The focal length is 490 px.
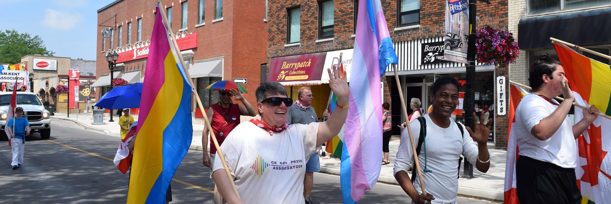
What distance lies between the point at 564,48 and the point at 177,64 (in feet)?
11.0

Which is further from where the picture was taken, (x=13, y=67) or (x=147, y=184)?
(x=13, y=67)

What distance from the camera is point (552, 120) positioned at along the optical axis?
335 centimetres

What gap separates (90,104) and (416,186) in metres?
51.7

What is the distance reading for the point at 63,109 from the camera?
175ft

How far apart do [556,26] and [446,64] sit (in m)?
3.77

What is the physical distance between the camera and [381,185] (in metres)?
9.70

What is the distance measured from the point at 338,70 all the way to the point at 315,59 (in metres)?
17.4

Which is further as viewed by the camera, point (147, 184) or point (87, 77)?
point (87, 77)

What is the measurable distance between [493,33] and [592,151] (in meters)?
6.60

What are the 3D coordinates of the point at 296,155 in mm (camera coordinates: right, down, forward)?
(-58, 349, 3193)

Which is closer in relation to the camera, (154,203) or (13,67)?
(154,203)

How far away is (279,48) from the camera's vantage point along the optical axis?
74.5 ft

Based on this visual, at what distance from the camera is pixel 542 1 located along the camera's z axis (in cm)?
1372

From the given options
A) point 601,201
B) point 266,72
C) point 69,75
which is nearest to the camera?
point 601,201

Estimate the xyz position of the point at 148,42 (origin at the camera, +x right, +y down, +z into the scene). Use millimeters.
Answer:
(-11122, -4213, 34493)

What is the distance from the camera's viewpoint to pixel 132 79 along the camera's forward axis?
1406 inches

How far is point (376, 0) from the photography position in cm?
418

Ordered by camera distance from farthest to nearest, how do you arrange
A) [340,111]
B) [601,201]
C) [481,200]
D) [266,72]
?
[266,72], [481,200], [601,201], [340,111]

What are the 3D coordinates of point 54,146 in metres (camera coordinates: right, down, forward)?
(-8.55, 1.52, 16.56)

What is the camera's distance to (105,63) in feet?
139

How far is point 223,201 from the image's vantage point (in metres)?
6.23

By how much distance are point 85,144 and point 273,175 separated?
16470 mm
